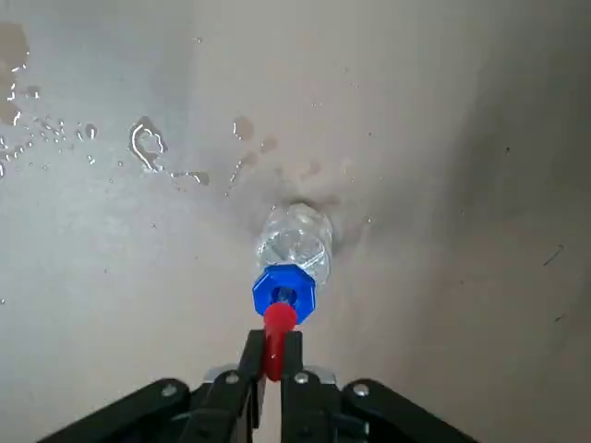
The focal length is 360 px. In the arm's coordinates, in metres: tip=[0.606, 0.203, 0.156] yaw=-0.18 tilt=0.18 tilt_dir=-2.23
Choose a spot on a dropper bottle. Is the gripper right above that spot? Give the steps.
Dropper bottle: at (291, 254)
Spot straight below the gripper: (286, 306)
Error right in the image ≈ -0.003 m
Error up in the image ≈ 0.011 m
Image right, in the arm's axes = (cos(yaw), sin(yaw)) = (cos(-0.18), sin(-0.18)) = (0.984, -0.179)
Image up, in the arm's axes = (-sin(yaw), cos(yaw)) = (0.179, 0.984)
Move = error right × image right + error up × image up = -0.003 × (0.984, -0.179) + 0.011 × (0.179, 0.984) = (-0.001, 0.011) m
New position = tip + move = (0.606, 0.203) + (-0.001, 0.011) = (0.605, 0.214) m
Length of the move = √((-0.001)² + 0.011²) = 0.011 m
Lined up (within 0.02 m)? 0.011 < 0.02, so yes
